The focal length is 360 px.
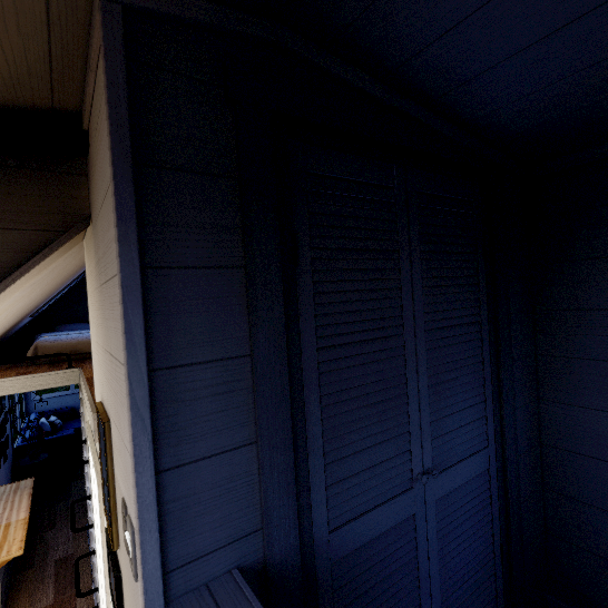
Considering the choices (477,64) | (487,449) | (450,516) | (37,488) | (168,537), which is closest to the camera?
(168,537)

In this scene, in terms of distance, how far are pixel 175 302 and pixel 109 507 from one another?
3.02 feet

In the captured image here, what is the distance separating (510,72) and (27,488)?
6.20m

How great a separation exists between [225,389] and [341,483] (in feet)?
1.61

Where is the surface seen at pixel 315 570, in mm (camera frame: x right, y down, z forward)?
(32, 745, 998)

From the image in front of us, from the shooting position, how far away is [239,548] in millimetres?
871

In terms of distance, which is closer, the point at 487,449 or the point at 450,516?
the point at 450,516

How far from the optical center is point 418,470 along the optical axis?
1.25 m

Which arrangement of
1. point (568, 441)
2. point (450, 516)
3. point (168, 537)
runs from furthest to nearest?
point (568, 441)
point (450, 516)
point (168, 537)

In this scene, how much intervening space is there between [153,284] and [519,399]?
5.47ft

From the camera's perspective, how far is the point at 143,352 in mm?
745

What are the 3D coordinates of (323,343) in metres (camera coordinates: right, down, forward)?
(0.06, 0.12, 1.03)

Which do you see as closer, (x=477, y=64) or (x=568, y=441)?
(x=477, y=64)

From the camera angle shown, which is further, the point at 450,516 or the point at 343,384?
the point at 450,516

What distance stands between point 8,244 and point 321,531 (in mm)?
1400

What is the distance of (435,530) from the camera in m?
1.30

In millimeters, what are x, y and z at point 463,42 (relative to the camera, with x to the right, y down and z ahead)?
(443, -724, 982)

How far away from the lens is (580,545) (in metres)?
1.64

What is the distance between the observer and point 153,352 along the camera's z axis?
0.77 m

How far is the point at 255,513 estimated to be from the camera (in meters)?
0.90

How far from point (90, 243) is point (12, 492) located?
481cm

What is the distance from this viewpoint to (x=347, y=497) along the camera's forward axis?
3.52 feet

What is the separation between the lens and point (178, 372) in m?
0.80
